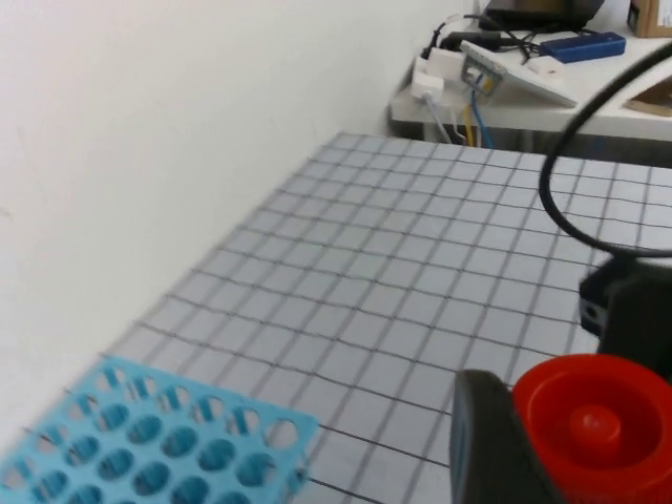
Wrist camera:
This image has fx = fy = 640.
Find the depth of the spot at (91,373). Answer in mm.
I'd say 523 mm.

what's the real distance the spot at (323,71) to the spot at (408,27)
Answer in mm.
About 302 mm apart.

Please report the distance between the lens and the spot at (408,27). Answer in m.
Approximately 1.140 m.

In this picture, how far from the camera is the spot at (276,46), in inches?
Close to 31.6 in.

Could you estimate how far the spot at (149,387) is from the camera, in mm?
Roughly 519 mm.

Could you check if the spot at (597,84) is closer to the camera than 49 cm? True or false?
False

